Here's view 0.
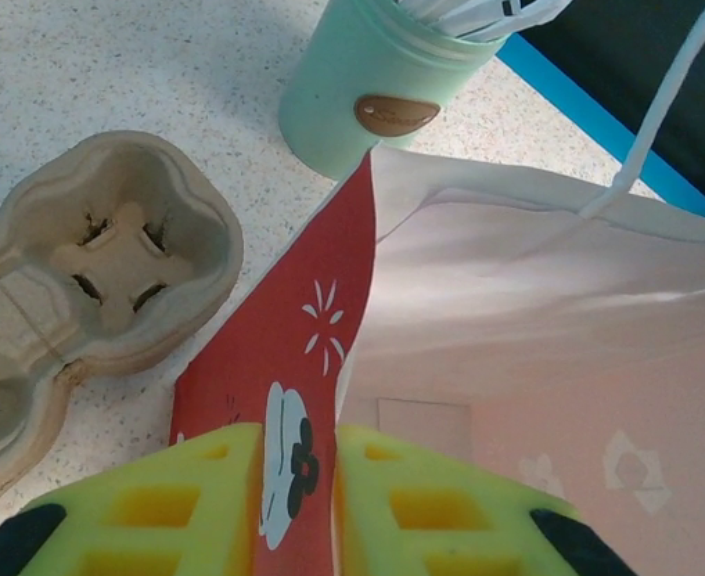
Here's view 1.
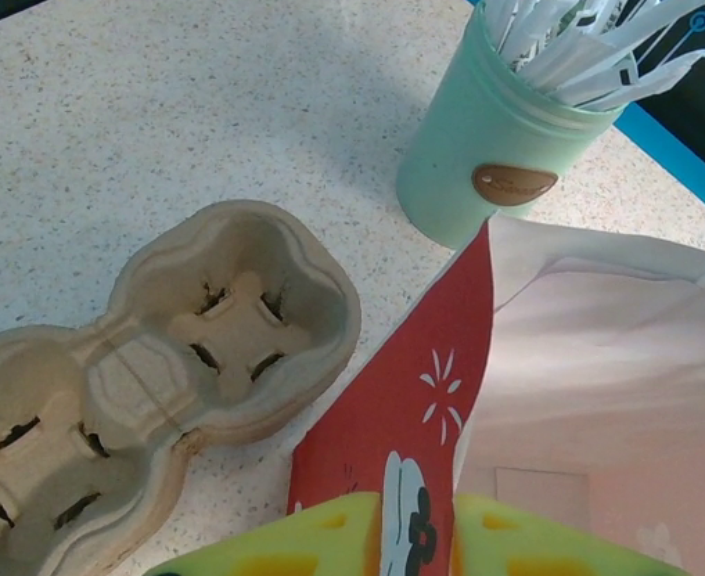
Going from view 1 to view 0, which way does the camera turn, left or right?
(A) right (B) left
A
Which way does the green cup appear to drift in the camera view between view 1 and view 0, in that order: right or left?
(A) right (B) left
B
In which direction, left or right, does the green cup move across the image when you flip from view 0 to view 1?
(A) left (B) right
B
